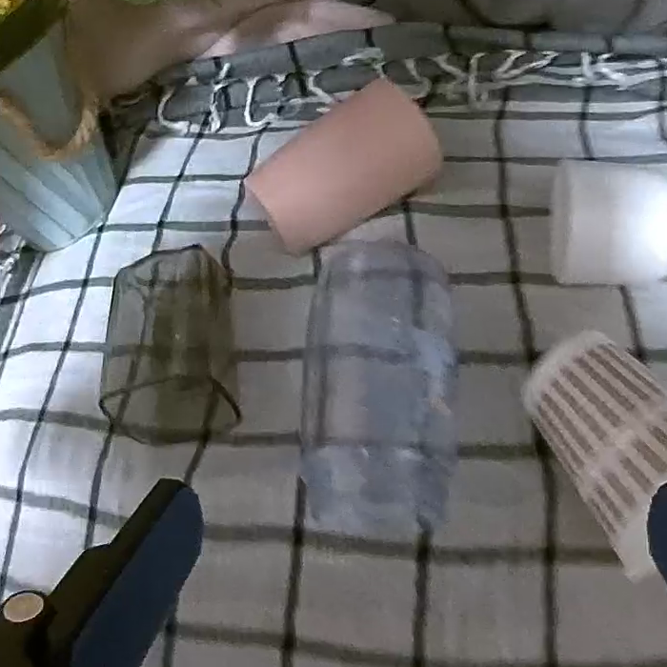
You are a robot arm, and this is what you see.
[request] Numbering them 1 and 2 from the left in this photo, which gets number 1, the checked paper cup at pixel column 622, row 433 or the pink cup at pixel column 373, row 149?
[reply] The pink cup
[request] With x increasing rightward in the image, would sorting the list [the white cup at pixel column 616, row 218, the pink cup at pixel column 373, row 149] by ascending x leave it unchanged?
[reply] No
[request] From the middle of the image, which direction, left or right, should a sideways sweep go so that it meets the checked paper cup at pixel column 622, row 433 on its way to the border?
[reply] Right
